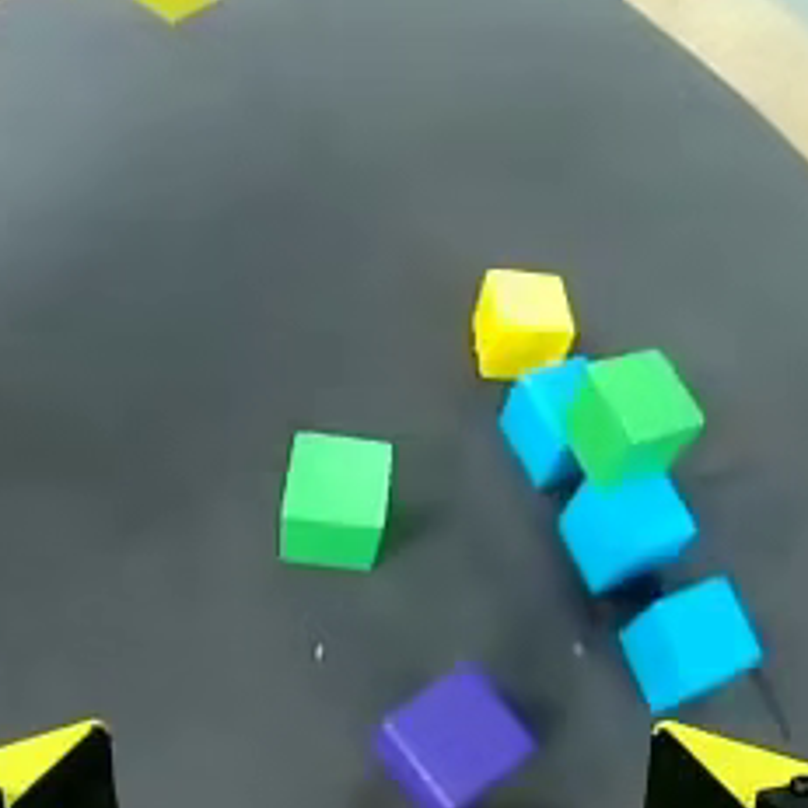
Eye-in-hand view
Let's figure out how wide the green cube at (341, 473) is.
0.030 m
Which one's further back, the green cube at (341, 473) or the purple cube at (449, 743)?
The green cube
